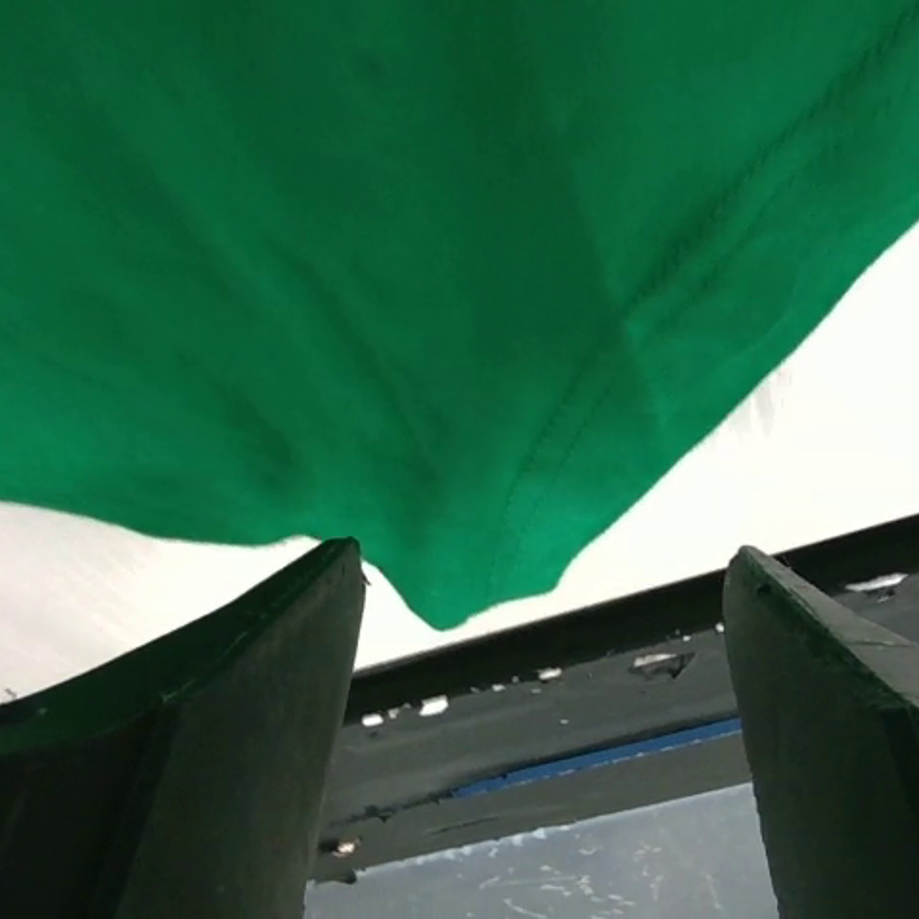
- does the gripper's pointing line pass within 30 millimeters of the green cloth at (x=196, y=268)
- No.
